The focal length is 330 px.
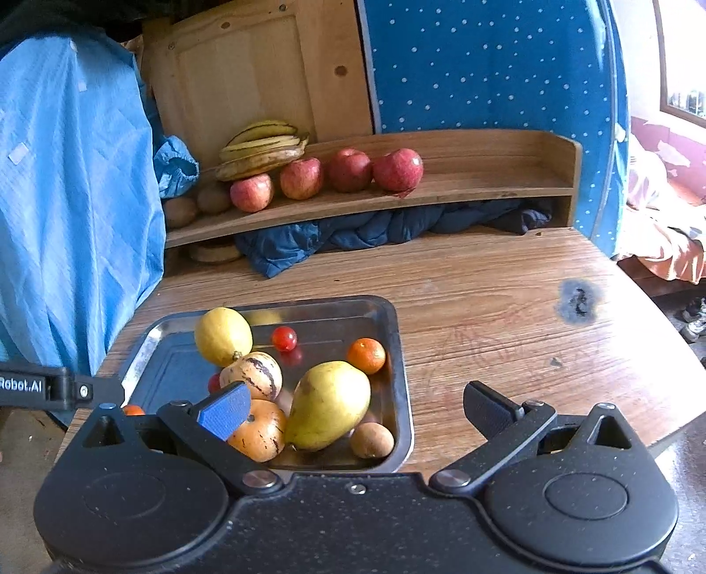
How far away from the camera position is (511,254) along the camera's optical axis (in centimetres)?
40.2

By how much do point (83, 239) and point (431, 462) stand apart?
45.9 cm

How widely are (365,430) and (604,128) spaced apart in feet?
1.952

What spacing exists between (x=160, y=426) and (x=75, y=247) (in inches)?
16.00

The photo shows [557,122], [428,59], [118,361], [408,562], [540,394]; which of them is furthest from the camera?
[557,122]

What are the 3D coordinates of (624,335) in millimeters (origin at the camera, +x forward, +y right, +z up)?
(260, 279, -33)

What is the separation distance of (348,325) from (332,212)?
0.564 ft

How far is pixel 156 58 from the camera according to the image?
0.355 meters

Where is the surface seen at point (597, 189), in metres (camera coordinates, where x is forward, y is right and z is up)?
(0.454, 0.436, 0.207)

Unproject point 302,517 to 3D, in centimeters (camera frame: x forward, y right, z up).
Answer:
(4.6, -0.9, -3.6)

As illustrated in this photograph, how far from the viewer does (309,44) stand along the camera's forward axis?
37.5 cm

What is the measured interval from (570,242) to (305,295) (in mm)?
384

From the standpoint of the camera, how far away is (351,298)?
351 mm

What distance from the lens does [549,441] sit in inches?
2.99

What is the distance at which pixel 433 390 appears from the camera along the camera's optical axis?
261 mm

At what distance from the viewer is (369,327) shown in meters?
0.331

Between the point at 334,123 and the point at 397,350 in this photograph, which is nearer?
the point at 397,350

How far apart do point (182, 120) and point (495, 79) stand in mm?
515

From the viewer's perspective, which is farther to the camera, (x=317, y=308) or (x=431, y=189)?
(x=431, y=189)

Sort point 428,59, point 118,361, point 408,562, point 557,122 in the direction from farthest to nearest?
point 557,122 → point 428,59 → point 118,361 → point 408,562

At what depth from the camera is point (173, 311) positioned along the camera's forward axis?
40.3 cm

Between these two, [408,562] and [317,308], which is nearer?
[408,562]

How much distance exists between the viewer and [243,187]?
419 millimetres
